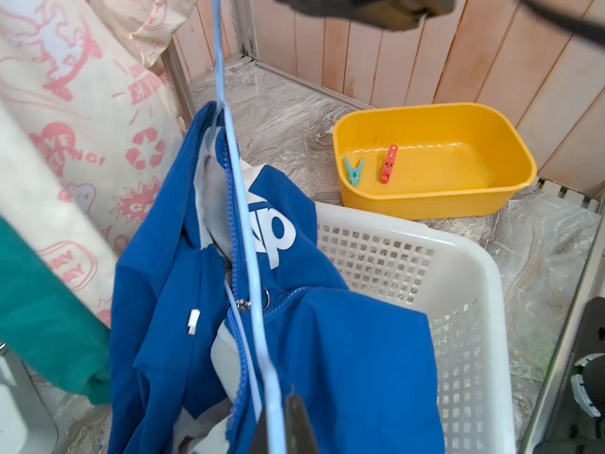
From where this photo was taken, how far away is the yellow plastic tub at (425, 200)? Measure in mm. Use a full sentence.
The camera is separated from the yellow plastic tub at (425, 200) by 384 mm.

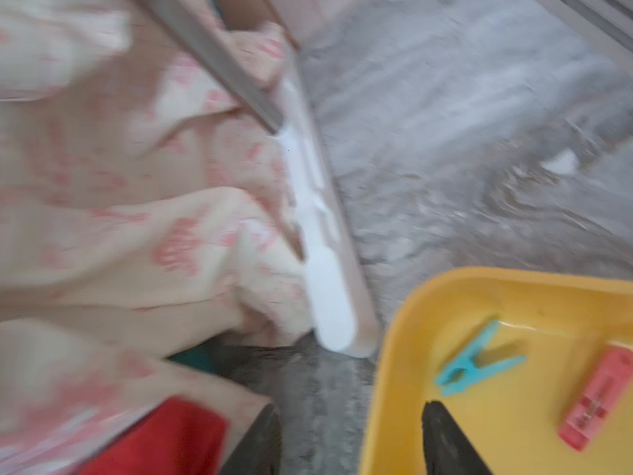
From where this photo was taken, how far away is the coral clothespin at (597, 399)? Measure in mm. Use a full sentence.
The camera is separated from the coral clothespin at (597, 399) by 180 mm.

